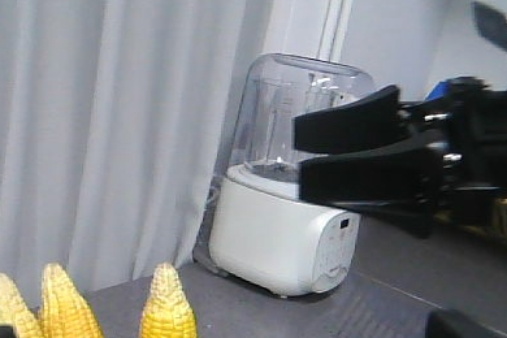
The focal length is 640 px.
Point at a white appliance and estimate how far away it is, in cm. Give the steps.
Position in the image: (285, 245)
Edge pixels: (272, 291), (318, 60)
Apparent span = √((318 − 272)² + (291 − 60)²) = 236 px
Physical span ≈ 36.1 cm
Depth = focal length × physical span ÷ apparent span = 640 × 36.1 ÷ 236 = 97.9 cm
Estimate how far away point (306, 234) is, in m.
0.95
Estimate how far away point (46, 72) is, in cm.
74.7
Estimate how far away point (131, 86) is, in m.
0.85
